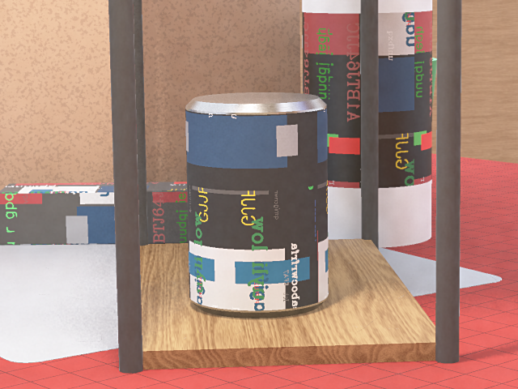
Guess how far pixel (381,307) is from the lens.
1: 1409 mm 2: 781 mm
2
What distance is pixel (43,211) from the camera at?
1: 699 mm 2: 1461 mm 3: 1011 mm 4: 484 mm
3
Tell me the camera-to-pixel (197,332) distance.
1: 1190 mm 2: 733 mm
2
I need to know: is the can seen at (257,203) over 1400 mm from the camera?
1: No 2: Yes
1
